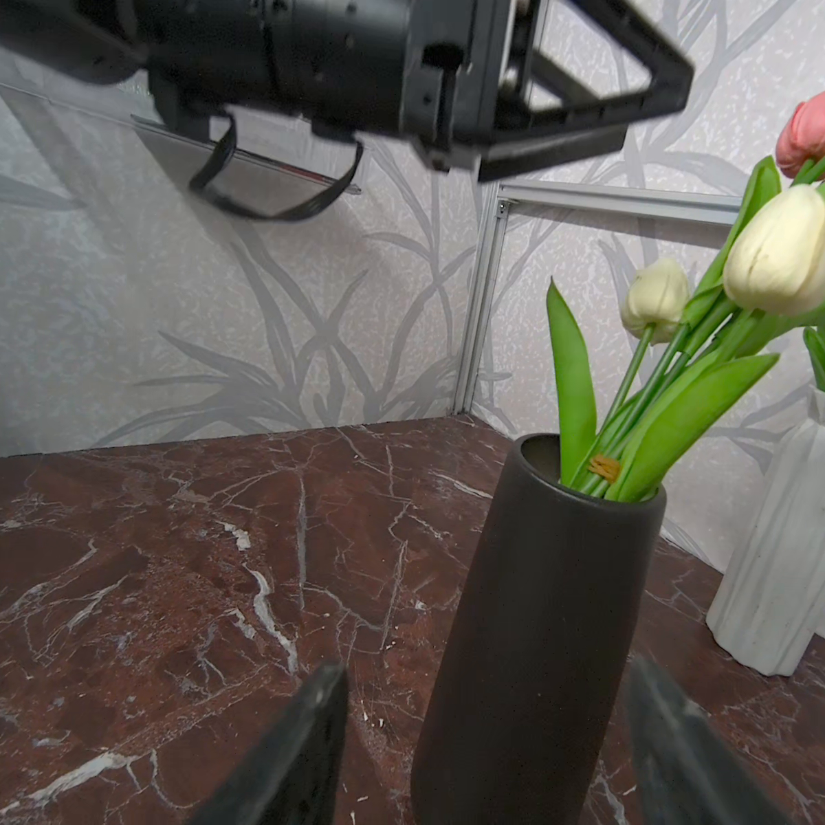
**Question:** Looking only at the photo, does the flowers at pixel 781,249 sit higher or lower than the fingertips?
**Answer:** higher

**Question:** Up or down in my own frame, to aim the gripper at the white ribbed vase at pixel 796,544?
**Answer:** down

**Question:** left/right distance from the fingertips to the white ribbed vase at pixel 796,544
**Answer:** 27.0 centimeters right

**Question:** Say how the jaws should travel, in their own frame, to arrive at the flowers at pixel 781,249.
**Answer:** 11.0 centimeters right, 6.2 centimeters up and 11.1 centimeters forward

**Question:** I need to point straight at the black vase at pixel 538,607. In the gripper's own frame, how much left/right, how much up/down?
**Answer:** 2.6 centimeters right and 6.6 centimeters down

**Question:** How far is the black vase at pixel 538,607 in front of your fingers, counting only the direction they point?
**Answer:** 7.7 centimeters

